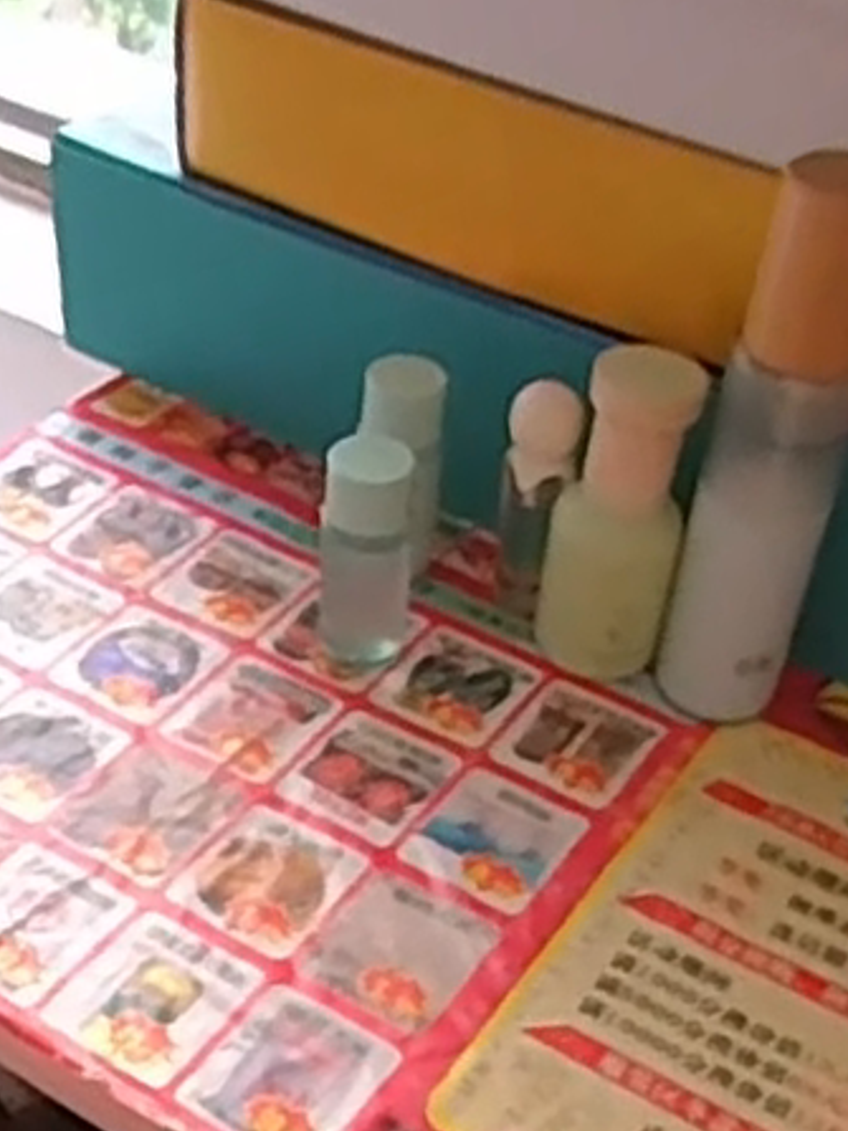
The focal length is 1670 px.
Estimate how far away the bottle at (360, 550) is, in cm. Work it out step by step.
Edges: (368, 433), (362, 671)
True span: about 7.6 cm
Span in the image = sqrt((368 - 362)^2 + (671 - 433)^2) = 238 px
Depth = focal length * true span / span in the image = 1670 * 7.6 / 238 = 53.3 cm
